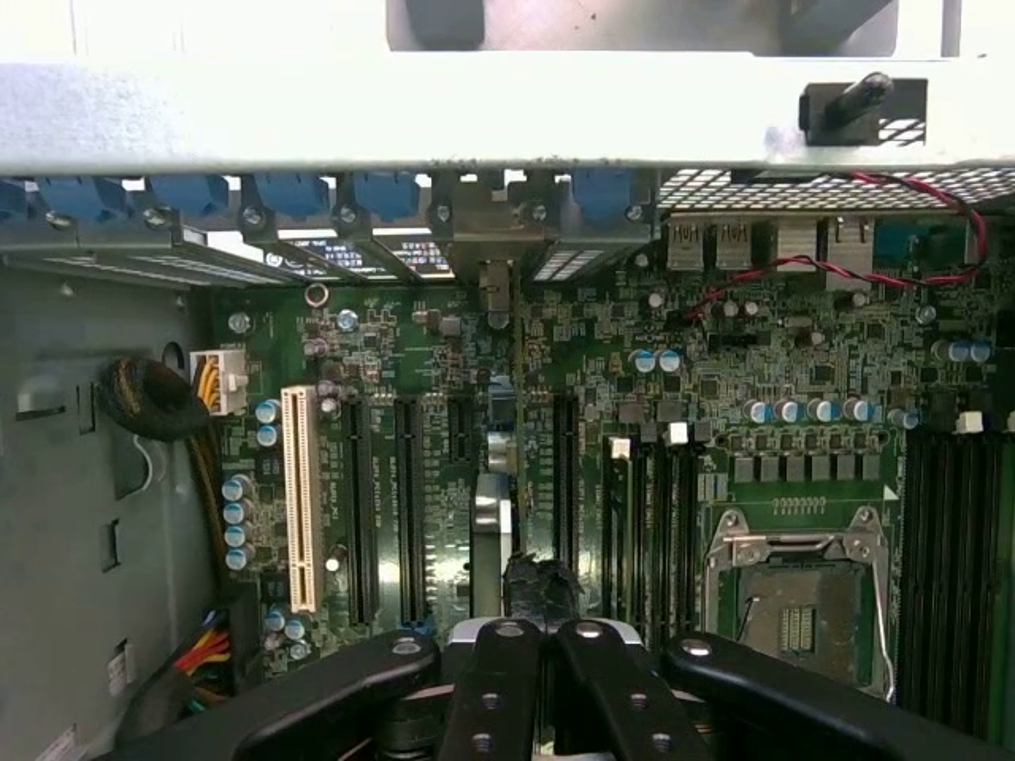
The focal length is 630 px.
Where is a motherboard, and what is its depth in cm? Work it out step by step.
Location: (700, 455)
Edge pixels: (223, 444), (906, 472)
Size in the image = sqrt((906 - 223)**2 + (472 - 444)**2) = 684 px
True size ~ 27.4 cm
Depth = focal length * true size / size in the image = 630 * 27.4 / 684 = 25.2 cm
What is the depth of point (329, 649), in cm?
25.0
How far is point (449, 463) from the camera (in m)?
0.247
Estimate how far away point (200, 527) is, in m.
0.241
